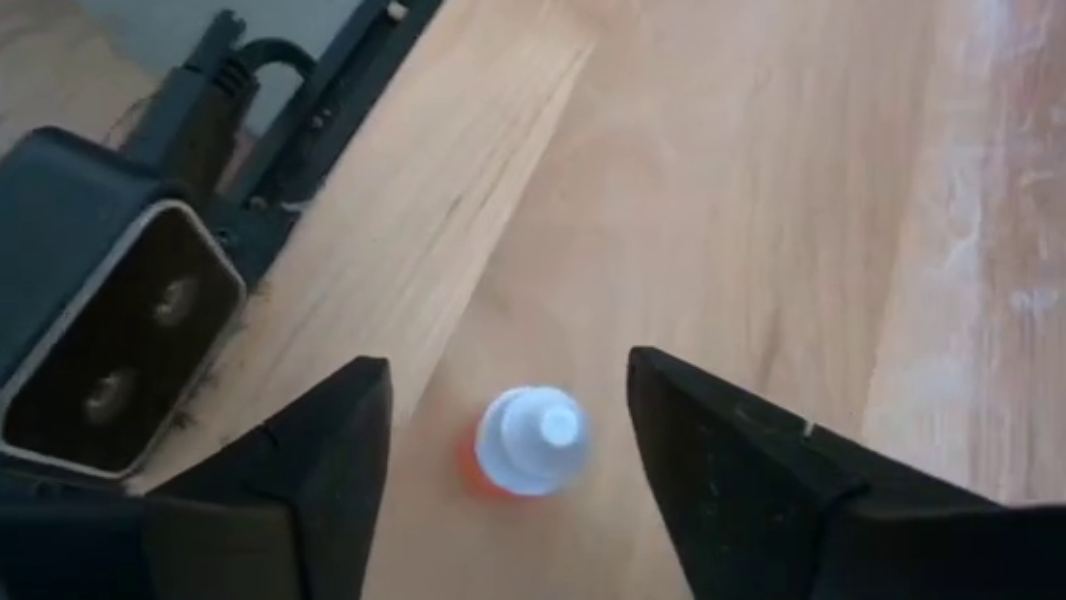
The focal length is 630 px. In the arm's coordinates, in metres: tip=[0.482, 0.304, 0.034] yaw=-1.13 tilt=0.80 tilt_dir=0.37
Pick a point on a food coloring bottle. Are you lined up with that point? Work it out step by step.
Food coloring bottle: at (521, 444)
Spot straight below the gripper: (490, 405)
Offset right in the image ≈ -0.001 m
Offset up in the image ≈ -0.015 m
Image right, in the arm's axes = (cos(yaw), sin(yaw)) = (cos(-1.13), sin(-1.13)) = (0.427, -0.904)
Image up, in the arm's axes = (-sin(yaw), cos(yaw)) = (0.904, 0.427)
Move = offset right × image right + offset up × image up = -0.001 × (0.427, -0.904) + (-0.015) × (0.904, 0.427) = (-0.014, -0.006) m
Goal = tip + move = (0.482, 0.304) + (-0.014, -0.006) = (0.468, 0.298) m
Distance to move = √((-0.014)² + (-0.006)²) = 0.015 m
Lined up (within 0.02 m)? 0.015 < 0.02, so yes
